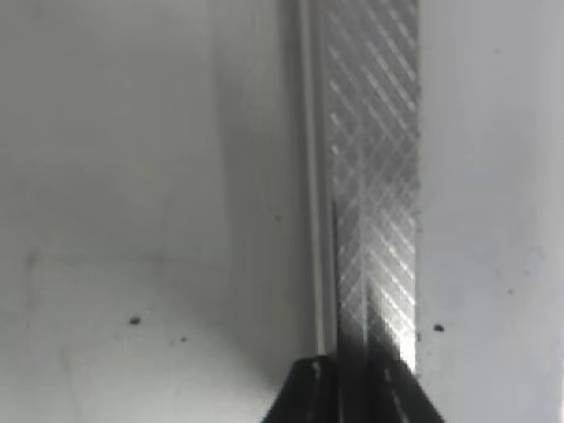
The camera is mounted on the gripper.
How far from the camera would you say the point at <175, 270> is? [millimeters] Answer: 114 millimeters.
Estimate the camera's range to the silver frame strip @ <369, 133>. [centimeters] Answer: 10.5 centimeters.
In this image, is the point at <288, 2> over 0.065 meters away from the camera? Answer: Yep.
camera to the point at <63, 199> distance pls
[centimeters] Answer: 10.8 centimeters.
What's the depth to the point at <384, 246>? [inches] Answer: 4.3 inches.
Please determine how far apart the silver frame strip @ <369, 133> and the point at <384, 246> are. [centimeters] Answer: 1.9 centimeters.
